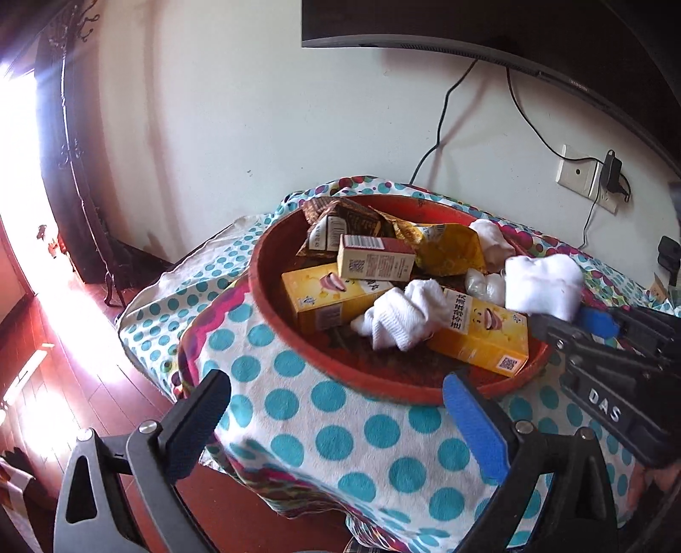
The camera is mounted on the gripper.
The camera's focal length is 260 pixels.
viewer distance to the point at x=370, y=408: 6.7 inches.
viewer distance to the point at x=506, y=239: 11.5 inches.
viewer distance to the point at x=399, y=152: 18.6 inches.
viewer distance to the point at x=322, y=153: 21.3 inches.
viewer distance to the point at x=488, y=113: 13.3 inches.
viewer distance to the point at x=135, y=264: 47.7 inches.
